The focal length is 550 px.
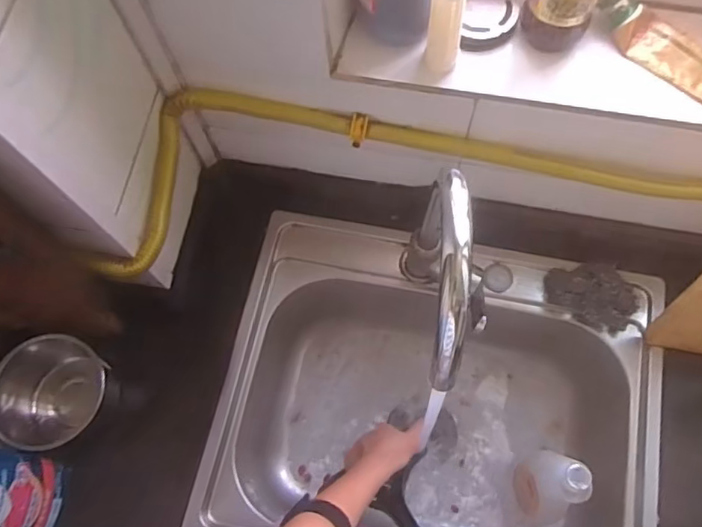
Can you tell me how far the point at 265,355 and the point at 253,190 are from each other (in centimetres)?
24.1

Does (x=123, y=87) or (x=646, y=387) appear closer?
(x=123, y=87)

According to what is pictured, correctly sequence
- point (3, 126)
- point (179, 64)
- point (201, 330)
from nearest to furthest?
point (3, 126) < point (179, 64) < point (201, 330)

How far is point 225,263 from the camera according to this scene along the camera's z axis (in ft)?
2.61

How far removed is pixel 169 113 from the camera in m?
0.62

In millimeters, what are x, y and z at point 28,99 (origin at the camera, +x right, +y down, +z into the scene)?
(-236, -118, 420)

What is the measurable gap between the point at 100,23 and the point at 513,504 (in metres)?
0.79

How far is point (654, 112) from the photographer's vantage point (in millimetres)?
547

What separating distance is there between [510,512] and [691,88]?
607 mm

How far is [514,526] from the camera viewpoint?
2.588ft

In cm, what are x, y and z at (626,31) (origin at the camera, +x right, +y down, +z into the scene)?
(26.8, -22.3, 55.1)

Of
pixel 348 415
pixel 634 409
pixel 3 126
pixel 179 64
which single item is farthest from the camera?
pixel 348 415

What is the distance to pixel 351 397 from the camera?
0.88 m

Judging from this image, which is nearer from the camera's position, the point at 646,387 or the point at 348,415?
the point at 646,387

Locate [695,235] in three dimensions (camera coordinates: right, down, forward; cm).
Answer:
(44.6, -3.4, 71.3)

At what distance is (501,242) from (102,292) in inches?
20.84

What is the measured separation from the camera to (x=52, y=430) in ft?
2.33

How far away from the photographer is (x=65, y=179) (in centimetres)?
47.6

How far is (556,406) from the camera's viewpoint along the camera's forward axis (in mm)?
854

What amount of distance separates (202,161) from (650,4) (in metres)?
0.54

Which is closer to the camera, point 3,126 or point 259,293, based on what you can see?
point 3,126

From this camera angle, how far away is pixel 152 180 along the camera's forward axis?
2.029 feet

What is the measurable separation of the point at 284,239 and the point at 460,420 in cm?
39.3
